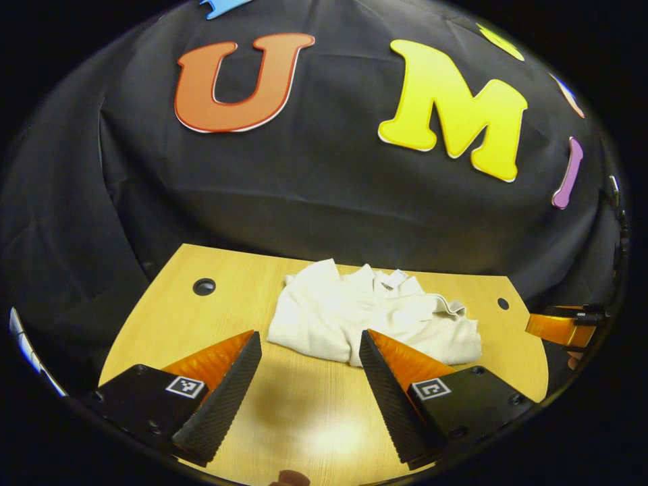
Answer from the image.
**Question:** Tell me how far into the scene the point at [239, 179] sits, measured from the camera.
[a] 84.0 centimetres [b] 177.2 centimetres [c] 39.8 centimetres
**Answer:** c

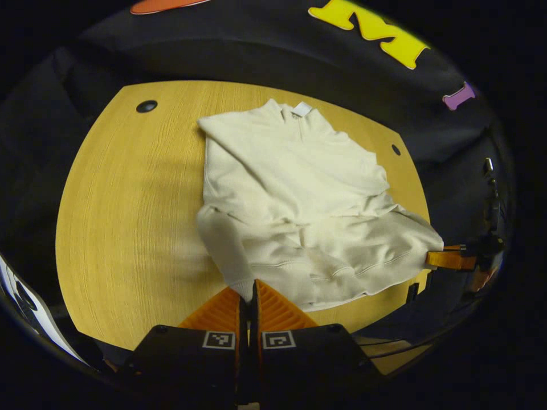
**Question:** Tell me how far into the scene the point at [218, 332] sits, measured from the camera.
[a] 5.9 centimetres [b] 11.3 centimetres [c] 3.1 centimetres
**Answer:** a

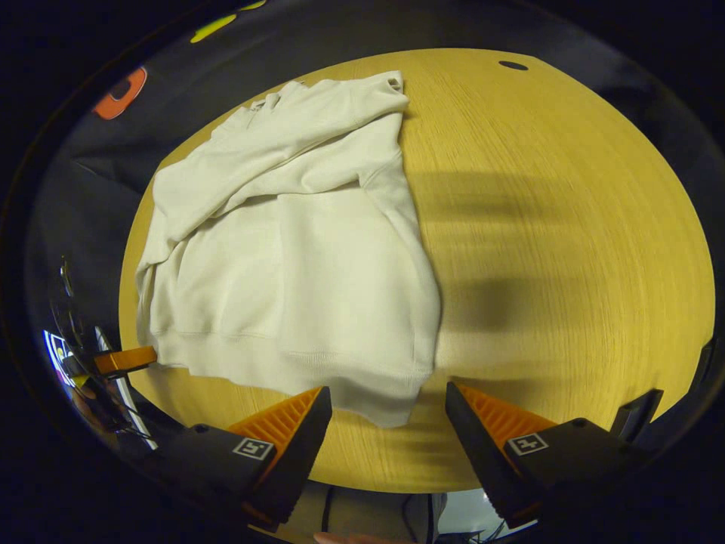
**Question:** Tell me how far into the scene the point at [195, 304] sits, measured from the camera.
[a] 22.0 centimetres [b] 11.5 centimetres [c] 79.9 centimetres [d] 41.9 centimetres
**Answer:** a

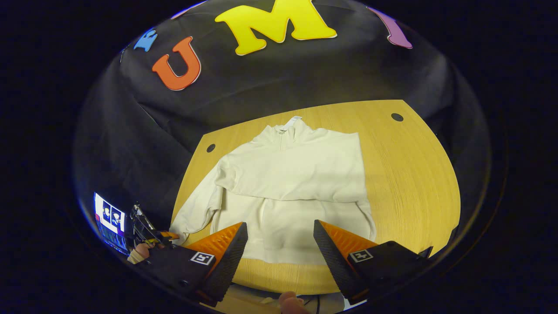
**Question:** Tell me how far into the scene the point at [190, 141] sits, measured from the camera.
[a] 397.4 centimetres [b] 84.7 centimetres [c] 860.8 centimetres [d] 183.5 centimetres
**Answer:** b

